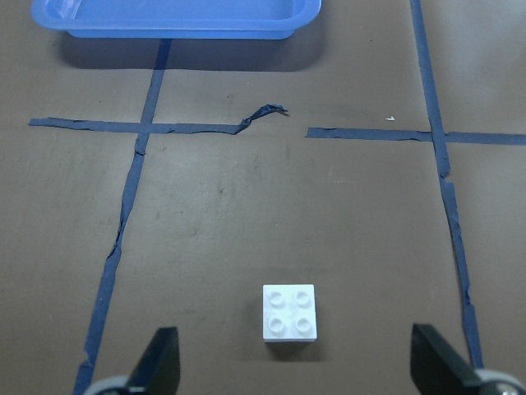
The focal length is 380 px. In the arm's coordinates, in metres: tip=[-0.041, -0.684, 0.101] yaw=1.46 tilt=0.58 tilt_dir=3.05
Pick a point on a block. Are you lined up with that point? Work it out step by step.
Block: at (289, 306)
Spot straight below the gripper: (286, 357)
Error right in the picture: about 0.002 m
Error up in the picture: about 0.026 m
Picture right, in the arm's axes = (cos(yaw), sin(yaw)) = (cos(1.46), sin(1.46)) = (0.111, 0.994)
Picture up, in the arm's axes = (-sin(yaw), cos(yaw)) = (-0.994, 0.111)
Move = error right * picture right + error up * picture up = 0.002 * (0.111, 0.994) + 0.026 * (-0.994, 0.111) = (-0.026, 0.005) m
Goal = tip + move = (-0.041, -0.684) + (-0.026, 0.005) = (-0.067, -0.679) m
Distance to move = sqrt((-0.026)^2 + 0.005^2) = 0.026 m
Lined up (within 0.02 m)? 0.026 >= 0.02, so no
